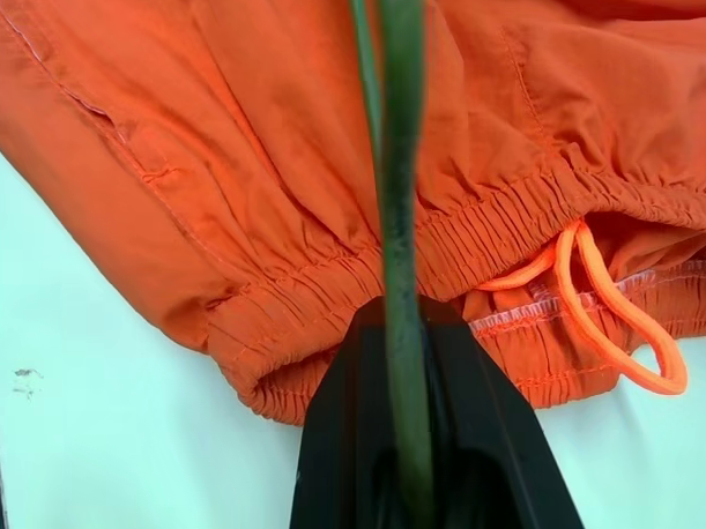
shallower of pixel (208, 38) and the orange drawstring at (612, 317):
orange drawstring at (612, 317)
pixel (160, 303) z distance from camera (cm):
9.8
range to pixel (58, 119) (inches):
4.6
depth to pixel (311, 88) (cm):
11.7
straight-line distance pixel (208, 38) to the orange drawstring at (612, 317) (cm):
12.6
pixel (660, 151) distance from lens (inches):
4.3
